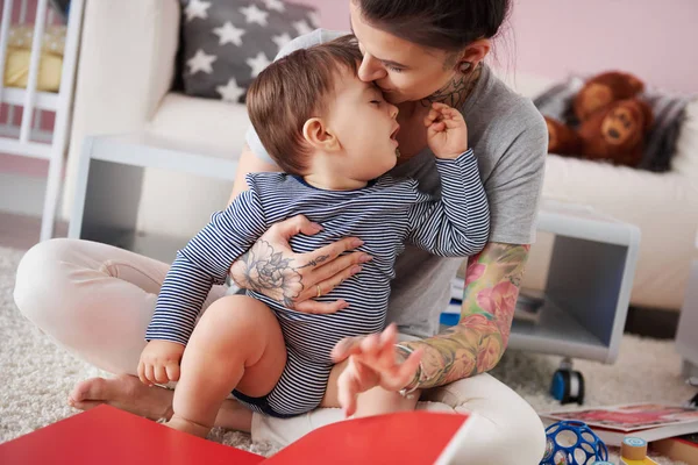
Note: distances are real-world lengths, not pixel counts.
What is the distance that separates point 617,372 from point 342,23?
2.01m

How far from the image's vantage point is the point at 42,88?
2203 millimetres

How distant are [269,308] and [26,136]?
1.49 metres

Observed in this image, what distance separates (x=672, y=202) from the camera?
2.25 metres

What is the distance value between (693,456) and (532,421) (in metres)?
0.49

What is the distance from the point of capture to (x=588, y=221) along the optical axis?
143 cm

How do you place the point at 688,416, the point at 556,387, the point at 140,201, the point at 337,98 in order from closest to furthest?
the point at 337,98 → the point at 688,416 → the point at 556,387 → the point at 140,201

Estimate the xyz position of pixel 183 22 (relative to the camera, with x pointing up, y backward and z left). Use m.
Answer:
(0.68, -2.43, 0.53)

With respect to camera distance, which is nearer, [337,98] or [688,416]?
[337,98]

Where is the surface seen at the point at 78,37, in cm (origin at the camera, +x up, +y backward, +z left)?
(56, -219, 78)

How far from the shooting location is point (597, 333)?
1.54 metres

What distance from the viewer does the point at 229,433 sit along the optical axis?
106 centimetres

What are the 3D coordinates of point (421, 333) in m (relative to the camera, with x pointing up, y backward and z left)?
(-0.14, -1.08, -0.10)

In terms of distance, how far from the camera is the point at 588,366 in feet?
5.86

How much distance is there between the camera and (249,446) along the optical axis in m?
1.02

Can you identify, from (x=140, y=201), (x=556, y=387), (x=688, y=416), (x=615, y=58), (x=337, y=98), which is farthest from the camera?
(x=615, y=58)

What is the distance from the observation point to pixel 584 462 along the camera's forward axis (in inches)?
41.6

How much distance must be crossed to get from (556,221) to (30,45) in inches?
63.6

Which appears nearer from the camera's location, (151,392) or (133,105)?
(151,392)

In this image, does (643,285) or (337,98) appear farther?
(643,285)

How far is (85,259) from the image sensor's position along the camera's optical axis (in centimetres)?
105

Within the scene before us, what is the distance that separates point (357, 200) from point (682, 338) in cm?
123

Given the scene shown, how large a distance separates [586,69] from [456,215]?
247cm
